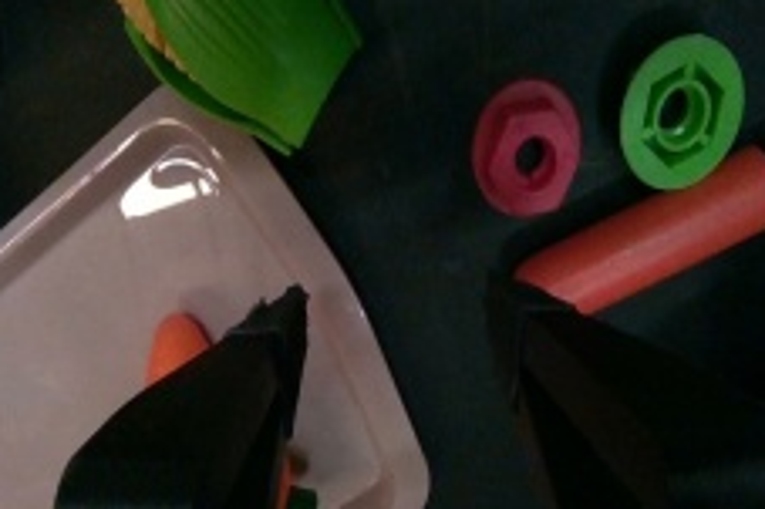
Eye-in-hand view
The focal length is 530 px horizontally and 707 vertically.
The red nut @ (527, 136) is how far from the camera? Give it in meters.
The red nut @ (527, 136) sits about 0.159 meters away.
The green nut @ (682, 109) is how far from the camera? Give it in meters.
The green nut @ (682, 109) sits about 0.158 meters away.
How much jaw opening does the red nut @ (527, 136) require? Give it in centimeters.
3.1 centimeters wide.
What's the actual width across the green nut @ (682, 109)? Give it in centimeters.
Somewhere near 3.3 centimeters.
